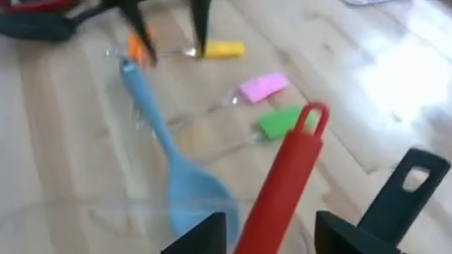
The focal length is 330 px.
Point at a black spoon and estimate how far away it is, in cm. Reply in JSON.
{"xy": [401, 201], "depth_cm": 18.2}
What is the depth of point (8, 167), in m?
0.321
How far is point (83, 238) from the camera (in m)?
0.283
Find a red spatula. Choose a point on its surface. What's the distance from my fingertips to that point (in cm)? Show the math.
Where the fingertips would meet: at (280, 232), depth ≈ 10.9 cm
Red spatula: at (264, 221), depth ≈ 17.5 cm
Forward = object depth - fingertip depth = 17.5 - 10.9 = 6.6 cm
Right of the fingertips ≈ -0.2 cm
Down from the fingertips ≈ 0.5 cm
Total distance = sqrt(forward^2 + right^2 + down^2) = sqrt(6.6^2 + (-0.2)^2 + 0.5^2) = 6.6 cm
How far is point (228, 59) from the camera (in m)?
0.430
